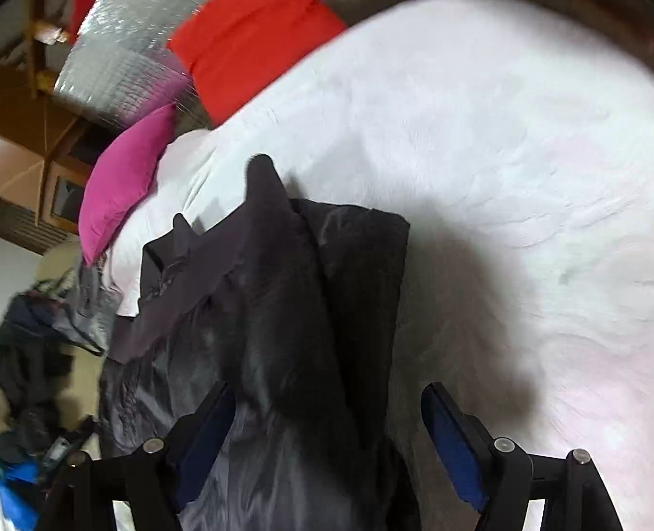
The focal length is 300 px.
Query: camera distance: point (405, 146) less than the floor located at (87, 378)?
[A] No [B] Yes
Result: B
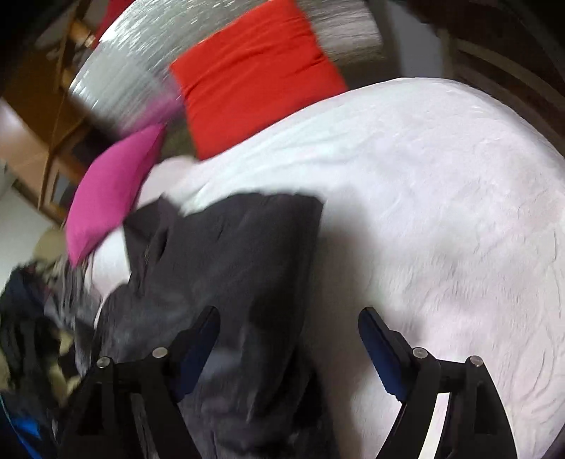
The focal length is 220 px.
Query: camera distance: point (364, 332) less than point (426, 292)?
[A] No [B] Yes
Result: B
